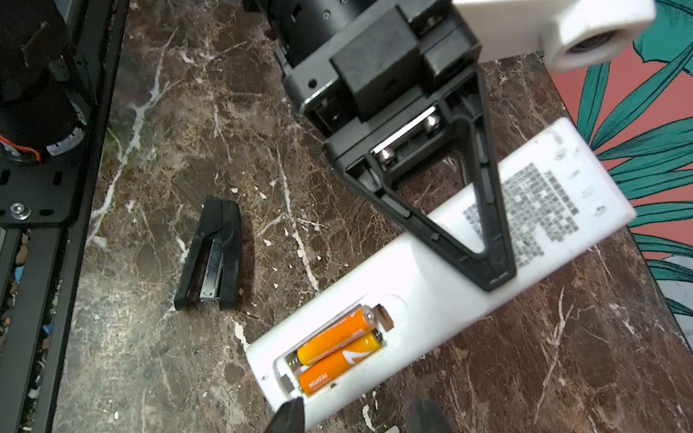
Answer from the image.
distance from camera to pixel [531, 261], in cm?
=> roughly 13.3 centimetres
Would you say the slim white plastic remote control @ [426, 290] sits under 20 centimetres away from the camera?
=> yes
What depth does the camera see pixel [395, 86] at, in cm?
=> roughly 12.0 centimetres
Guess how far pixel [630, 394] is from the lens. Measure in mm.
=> roughly 364 millimetres
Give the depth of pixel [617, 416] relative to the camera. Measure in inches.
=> roughly 13.7 inches
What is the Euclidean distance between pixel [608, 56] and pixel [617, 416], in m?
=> roughly 0.393 metres
